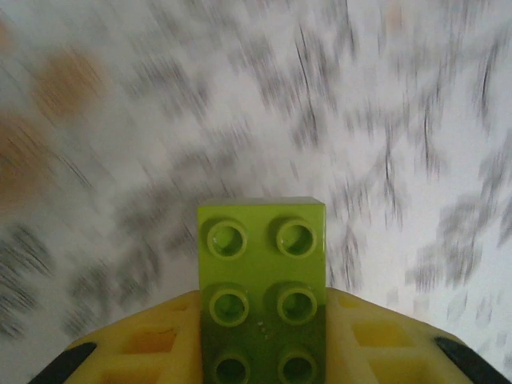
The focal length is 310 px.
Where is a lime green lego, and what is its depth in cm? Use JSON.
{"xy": [262, 247], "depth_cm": 7.8}
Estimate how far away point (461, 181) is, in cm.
12.8
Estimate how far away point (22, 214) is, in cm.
12.2
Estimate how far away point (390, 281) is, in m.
0.12
